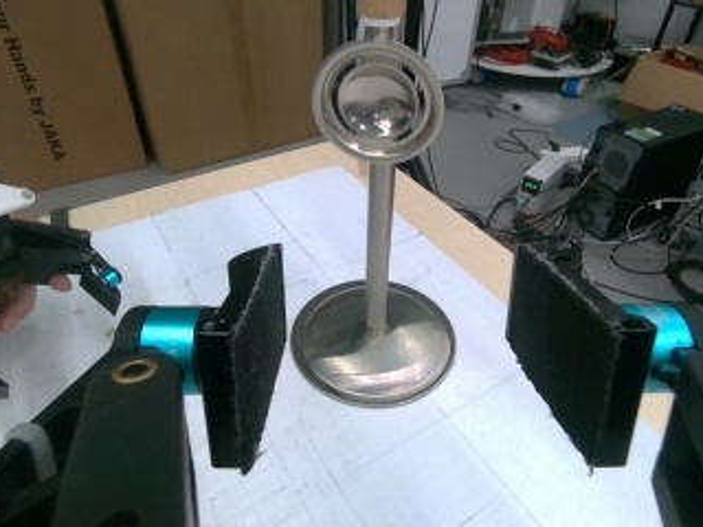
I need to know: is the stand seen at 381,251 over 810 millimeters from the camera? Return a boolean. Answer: false
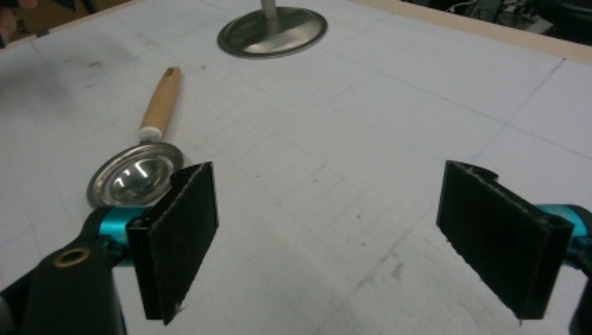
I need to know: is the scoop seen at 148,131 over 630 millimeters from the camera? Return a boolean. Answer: false
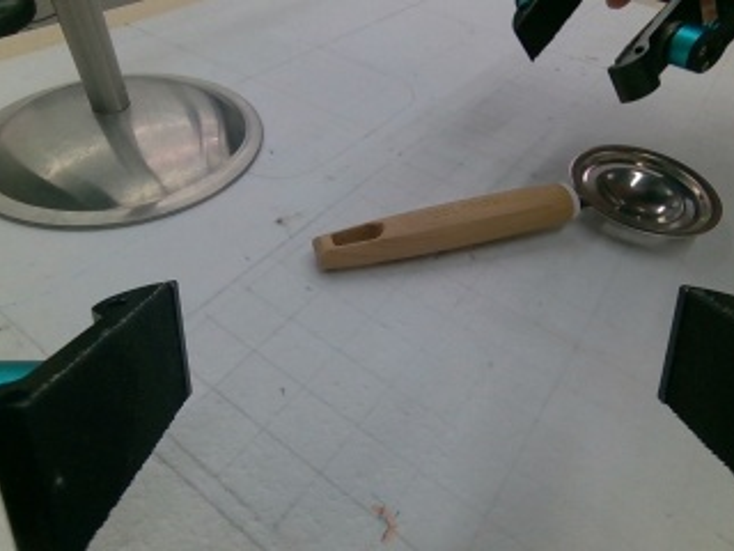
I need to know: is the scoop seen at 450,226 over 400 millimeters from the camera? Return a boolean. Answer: false
